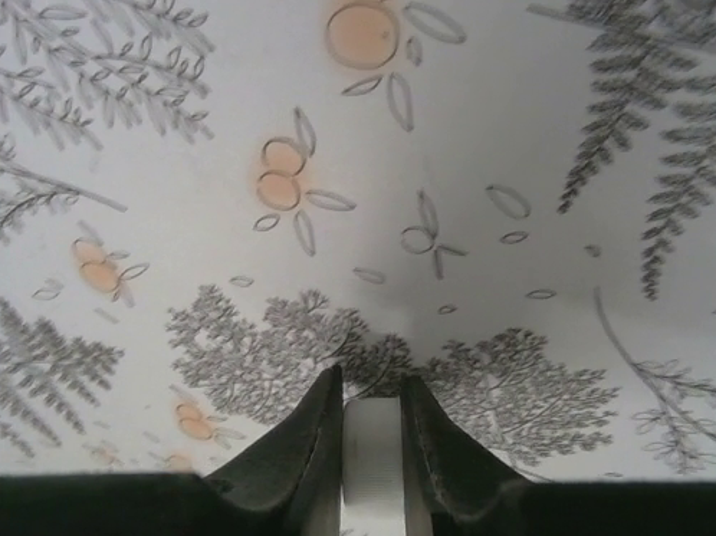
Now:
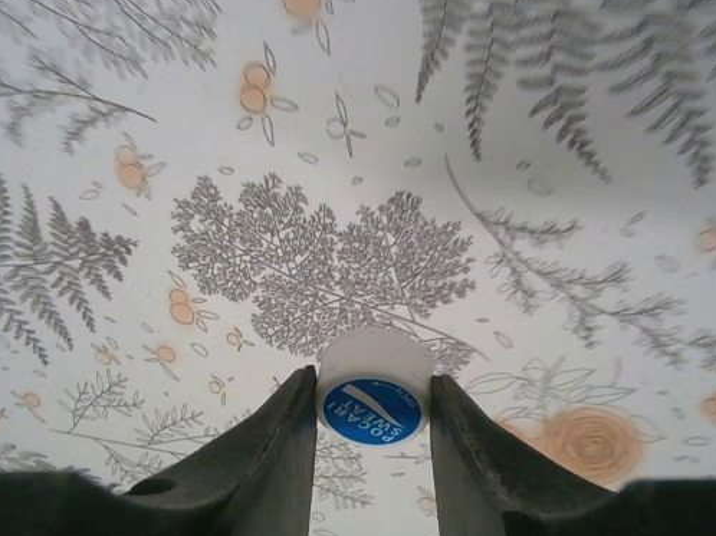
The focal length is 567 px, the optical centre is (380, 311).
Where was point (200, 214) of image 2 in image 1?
[208, 330]
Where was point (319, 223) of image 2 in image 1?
[386, 355]
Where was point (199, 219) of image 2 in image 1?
[206, 335]
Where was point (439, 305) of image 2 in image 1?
[553, 455]
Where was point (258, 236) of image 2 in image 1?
[293, 361]
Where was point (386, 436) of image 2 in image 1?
moved
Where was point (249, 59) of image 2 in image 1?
[268, 130]
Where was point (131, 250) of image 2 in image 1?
[116, 360]
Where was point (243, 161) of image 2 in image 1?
[267, 272]
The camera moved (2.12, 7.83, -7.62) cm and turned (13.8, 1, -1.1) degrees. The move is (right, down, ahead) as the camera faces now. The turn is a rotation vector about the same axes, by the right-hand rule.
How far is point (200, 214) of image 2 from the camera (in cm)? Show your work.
Same point in image 1: (208, 330)
Lens distortion: small
Without the rotation = (208, 330) rotated by (-13.8, -1, 1.1) degrees = (189, 467)
Disparity in y = 467 - 214 = 253 px
Pixels from centre = 467 - 311 = 156 px
Depth = (focal length * move down - pixels from centre * move ahead) / disparity = (567 * 7.83 - 156 * (-7.62)) / 253 = (4439.61 - (-1188.72)) / 253 = 5628.33 / 253 = 22.2 cm
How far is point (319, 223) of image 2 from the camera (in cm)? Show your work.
Same point in image 1: (386, 355)
Lens distortion: small
Without the rotation = (386, 355) rotated by (-13.8, -1, 1.1) degrees = (374, 498)
Disparity in y = 498 - 223 = 275 px
Pixels from centre = 498 - 311 = 187 px
Depth = (focal length * move down - pixels from centre * move ahead) / disparity = (567 * 7.83 - 187 * (-7.62)) / 275 = (4439.61 - (-1424.94)) / 275 = 5864.55 / 275 = 21.3 cm
